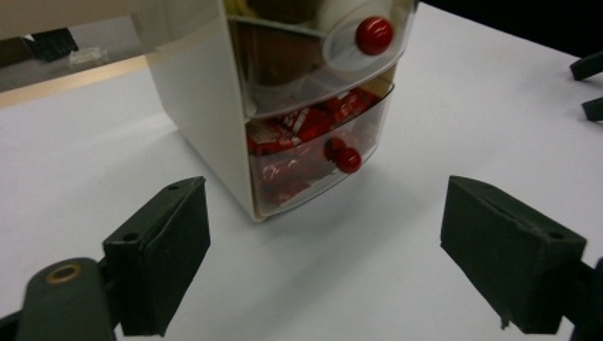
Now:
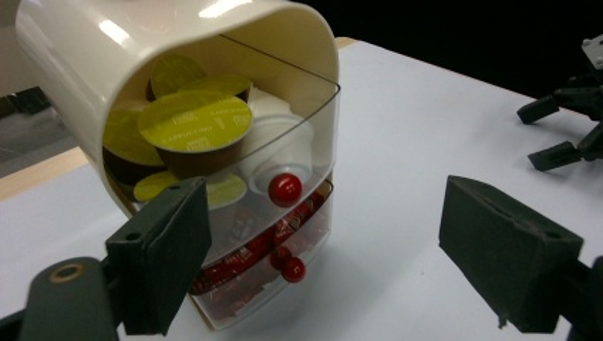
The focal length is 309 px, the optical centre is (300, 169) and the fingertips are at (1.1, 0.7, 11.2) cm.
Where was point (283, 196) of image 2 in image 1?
[371, 40]
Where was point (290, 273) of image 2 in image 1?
[345, 163]
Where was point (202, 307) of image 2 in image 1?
[255, 179]
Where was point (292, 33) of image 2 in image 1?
out of view
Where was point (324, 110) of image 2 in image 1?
out of view
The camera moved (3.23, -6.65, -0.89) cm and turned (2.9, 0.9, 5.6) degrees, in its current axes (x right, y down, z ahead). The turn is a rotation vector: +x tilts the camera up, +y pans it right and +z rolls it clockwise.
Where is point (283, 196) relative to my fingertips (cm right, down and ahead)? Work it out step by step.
Match in image 1: (371, 40)
Lens distortion: small
Without the rotation = (371, 40) rotated by (-2.9, -0.9, -5.6) degrees = (353, 52)
Shift in y = 52 − 196 = -144 px
Pixels from centre = 52 − 169 = -117 px
Depth = (focal length × move down − pixels from centre × move ahead) / shift = (309 × (-6.65) − (-117) × (-0.89)) / (-144) = (-2054.85 − 104.13) / (-144) = -2158.98 / (-144) = 15.0 cm
Right of the camera = (x − centre x) × depth / focal length = (283 − 300) × 15.0 / 309 = -0.8 cm
Down from the camera = (y − centre y) × depth / focal length = (196 − 169) × 15.0 / 309 = 1.3 cm
Offset = (right, down, depth) − fingertips = (-0.8, 1.3, 15.0) − (1.1, 0.7, 11.2) = (-1.9, 0.6, 3.8) cm
Would the fingertips close on that exact spot? no
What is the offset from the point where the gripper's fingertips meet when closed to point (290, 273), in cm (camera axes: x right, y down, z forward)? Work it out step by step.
Match in image 1: (345, 163)
Lens distortion: small
Without the rotation = (345, 163) rotated by (-2.9, -0.9, -5.6) degrees = (340, 174)
Shift in y = 174 − 273 = -99 px
Pixels from centre = 174 − 169 = 5 px
Depth = (focal length × move down − pixels from centre × move ahead) / shift = (309 × (-6.65) − 5 × (-0.89)) / (-99) = (-2054.85 − (-4.45)) / (-99) = -2050.4 / (-99) = 20.7 cm
Right of the camera = (x − centre x) × depth / focal length = (290 − 300) × 20.7 / 309 = -0.7 cm
Down from the camera = (y − centre y) × depth / focal length = (273 − 169) × 20.7 / 309 = 7.0 cm
Offset = (right, down, depth) − fingertips = (-0.7, 7.0, 20.7) − (1.1, 0.7, 11.2) = (-1.8, 6.3, 9.5) cm
Would the fingertips close on that exact spot? no
